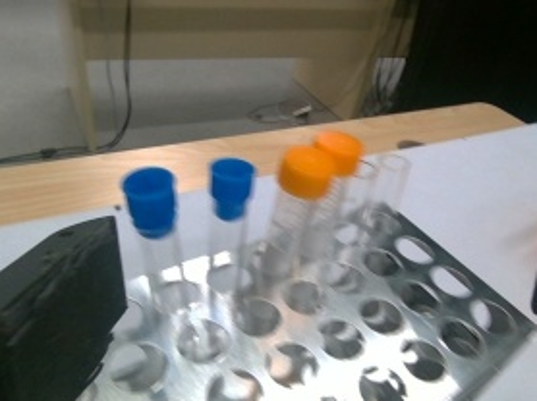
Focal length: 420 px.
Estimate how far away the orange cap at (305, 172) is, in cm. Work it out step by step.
True size ≈ 2.0 cm
Edge pixels: (280, 164), (331, 181)
Size in pixels = sqrt((331 - 280)^2 + (181 - 164)^2) = 54 px
Distance = focal length * true size / size in pixels = 420 * 2.0 / 54 = 15.6 cm
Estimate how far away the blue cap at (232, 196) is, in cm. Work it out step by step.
True size ≈ 2.2 cm
Edge pixels: (232, 159), (232, 218)
Size in pixels = 218 - 159 = 59 px
Distance = focal length * true size / size in pixels = 420 * 2.2 / 59 = 15.7 cm
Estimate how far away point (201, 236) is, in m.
0.298
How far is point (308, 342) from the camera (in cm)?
16.0
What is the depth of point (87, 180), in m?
0.359
